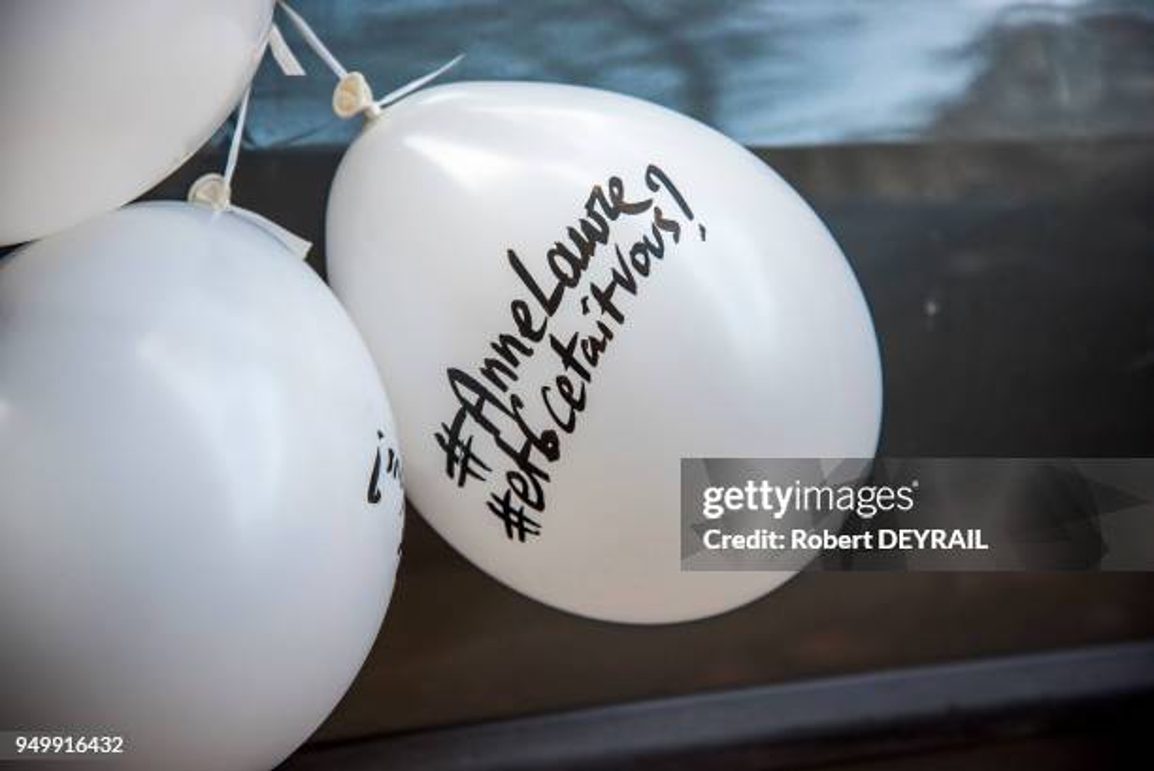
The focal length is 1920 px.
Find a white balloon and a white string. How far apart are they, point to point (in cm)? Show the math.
White balloon: pixel (544, 325), depth ≈ 83.6 cm
White string: pixel (236, 136), depth ≈ 84.6 cm
Offset across the image ≈ 16.0 cm
Depth offset = 84.6 − 83.6 = 1.0 cm
Total distance = √(offset across the image² + depth offset²) = √(16.0² + 1.0²) = 16.0 cm
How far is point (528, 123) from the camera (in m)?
0.87
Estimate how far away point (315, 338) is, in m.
0.81
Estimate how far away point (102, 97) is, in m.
0.74
